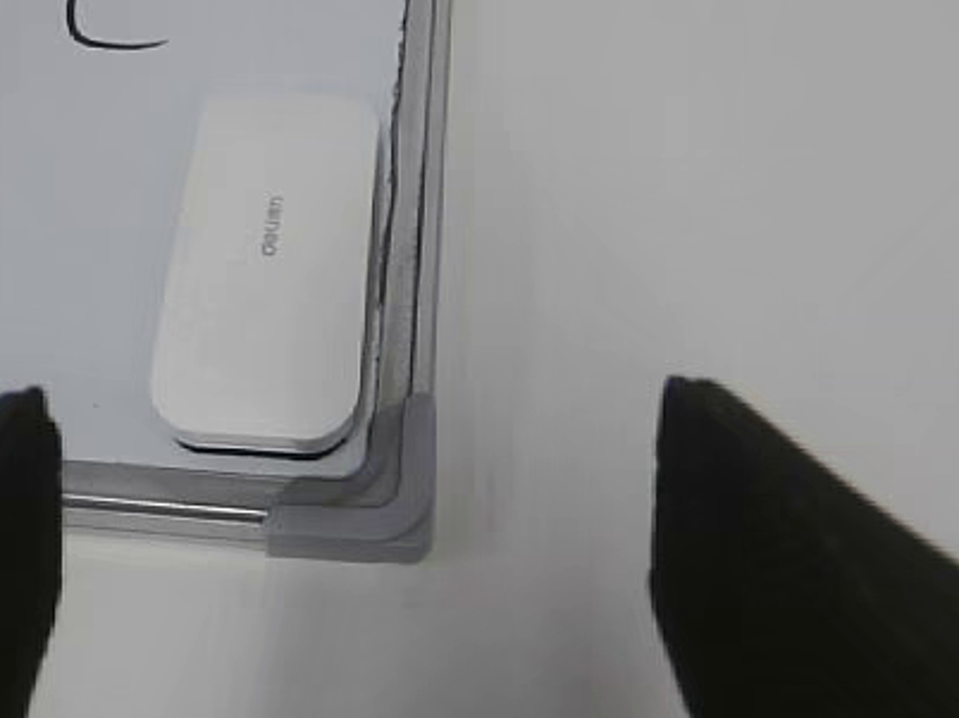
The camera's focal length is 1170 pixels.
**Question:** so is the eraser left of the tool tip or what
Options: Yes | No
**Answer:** Yes

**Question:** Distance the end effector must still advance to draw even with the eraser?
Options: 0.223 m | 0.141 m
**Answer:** 0.223 m

